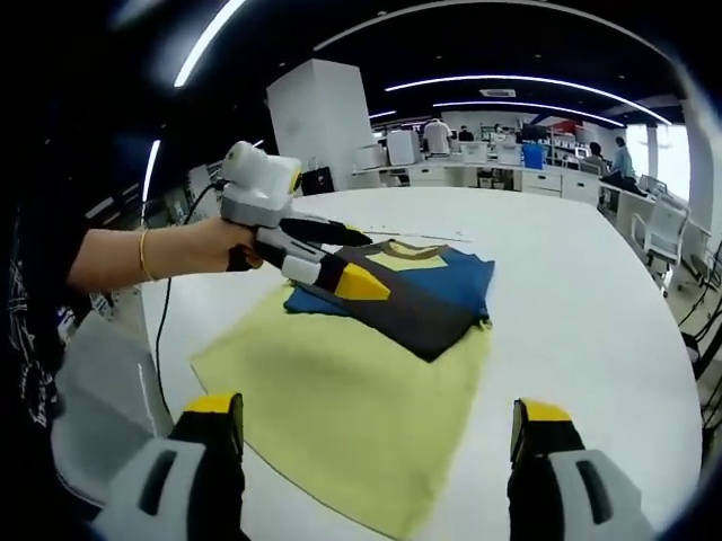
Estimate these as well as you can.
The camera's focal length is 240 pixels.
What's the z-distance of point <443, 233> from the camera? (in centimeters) 51.2 cm.
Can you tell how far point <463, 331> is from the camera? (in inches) 10.0 in.
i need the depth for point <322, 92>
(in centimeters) 212.4 cm.
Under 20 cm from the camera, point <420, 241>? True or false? False.
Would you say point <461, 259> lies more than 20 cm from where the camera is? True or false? True.
